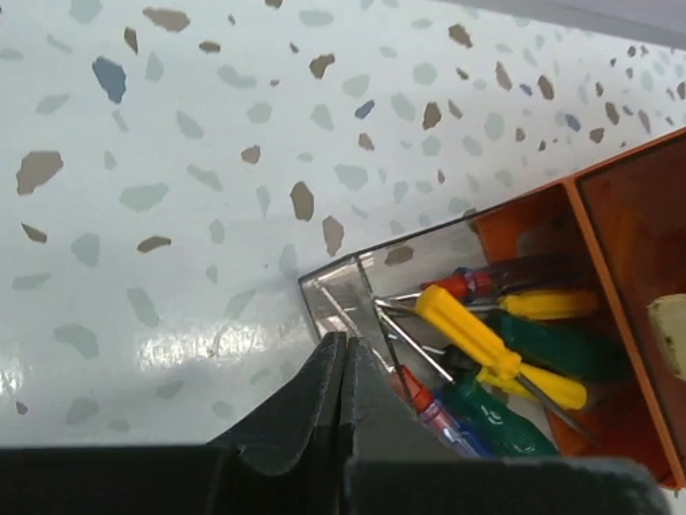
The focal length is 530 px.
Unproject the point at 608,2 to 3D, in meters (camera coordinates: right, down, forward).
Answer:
(0.230, -0.222, 0.438)

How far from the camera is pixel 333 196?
0.918 ft

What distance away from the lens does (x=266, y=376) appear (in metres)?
0.246

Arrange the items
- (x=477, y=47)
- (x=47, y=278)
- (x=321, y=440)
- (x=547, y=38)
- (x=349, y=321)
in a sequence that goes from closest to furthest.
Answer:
(x=321, y=440), (x=47, y=278), (x=349, y=321), (x=477, y=47), (x=547, y=38)

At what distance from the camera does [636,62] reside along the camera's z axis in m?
0.427

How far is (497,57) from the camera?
0.355 meters

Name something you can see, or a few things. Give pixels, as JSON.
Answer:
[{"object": "clear bin", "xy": [365, 271]}]

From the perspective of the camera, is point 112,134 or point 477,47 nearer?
point 112,134

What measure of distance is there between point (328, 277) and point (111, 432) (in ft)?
0.386

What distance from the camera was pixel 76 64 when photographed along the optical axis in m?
0.239

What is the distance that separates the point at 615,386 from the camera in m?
0.327

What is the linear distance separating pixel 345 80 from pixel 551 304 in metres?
0.173

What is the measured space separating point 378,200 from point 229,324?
10.5 cm

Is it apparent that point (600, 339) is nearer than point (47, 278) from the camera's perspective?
No

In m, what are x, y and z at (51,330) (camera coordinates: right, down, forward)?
(-0.115, 0.029, 0.215)

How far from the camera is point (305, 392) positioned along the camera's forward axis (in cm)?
9.9

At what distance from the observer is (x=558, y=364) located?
0.284m

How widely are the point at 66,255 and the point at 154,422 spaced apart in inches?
3.07
